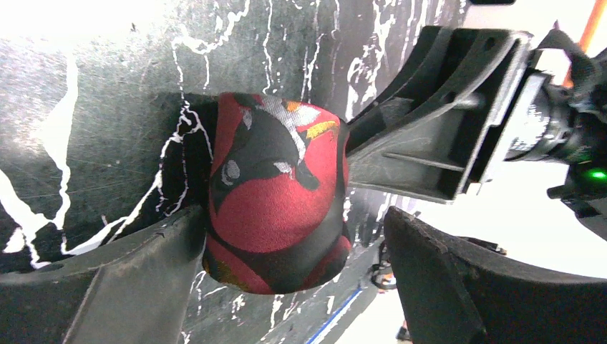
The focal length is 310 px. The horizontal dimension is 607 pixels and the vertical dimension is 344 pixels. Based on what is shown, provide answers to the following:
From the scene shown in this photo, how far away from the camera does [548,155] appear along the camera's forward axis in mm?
214

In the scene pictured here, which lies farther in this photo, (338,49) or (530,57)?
(338,49)

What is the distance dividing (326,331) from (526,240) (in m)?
0.557

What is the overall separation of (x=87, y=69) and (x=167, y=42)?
30mm

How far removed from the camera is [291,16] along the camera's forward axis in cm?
16.4

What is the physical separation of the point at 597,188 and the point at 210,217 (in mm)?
260

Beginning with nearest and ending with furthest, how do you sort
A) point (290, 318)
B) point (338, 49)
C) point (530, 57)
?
point (530, 57)
point (338, 49)
point (290, 318)

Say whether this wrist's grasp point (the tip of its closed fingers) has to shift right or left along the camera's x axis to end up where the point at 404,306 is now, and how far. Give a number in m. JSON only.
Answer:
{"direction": "right", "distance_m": 0.044}

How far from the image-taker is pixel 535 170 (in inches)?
24.77

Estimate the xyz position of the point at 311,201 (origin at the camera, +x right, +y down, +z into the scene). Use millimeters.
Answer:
(5, 10, 114)

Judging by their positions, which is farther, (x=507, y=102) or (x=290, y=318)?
(x=290, y=318)

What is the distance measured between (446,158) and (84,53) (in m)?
0.187

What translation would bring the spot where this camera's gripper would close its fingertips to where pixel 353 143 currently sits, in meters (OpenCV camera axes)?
(0.040, -0.039, 0.061)

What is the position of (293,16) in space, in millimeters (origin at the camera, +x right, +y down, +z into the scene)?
(-2, -85, 165)

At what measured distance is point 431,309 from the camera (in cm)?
9.6

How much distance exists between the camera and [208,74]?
133mm

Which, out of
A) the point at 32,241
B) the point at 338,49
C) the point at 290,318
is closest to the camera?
the point at 32,241

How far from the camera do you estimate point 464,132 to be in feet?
0.596

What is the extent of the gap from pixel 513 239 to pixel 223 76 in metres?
0.768

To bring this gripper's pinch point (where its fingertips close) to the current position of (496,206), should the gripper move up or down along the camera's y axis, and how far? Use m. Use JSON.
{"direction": "down", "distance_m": 0.053}

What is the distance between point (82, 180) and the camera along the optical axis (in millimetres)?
104

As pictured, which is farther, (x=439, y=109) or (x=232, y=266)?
(x=439, y=109)

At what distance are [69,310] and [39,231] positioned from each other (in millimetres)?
54

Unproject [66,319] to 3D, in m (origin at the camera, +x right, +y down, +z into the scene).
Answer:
(-0.046, 0.028, 0.060)

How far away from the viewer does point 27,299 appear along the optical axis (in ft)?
0.170

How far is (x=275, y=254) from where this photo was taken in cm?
11.6

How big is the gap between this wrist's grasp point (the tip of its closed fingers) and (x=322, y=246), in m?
0.032
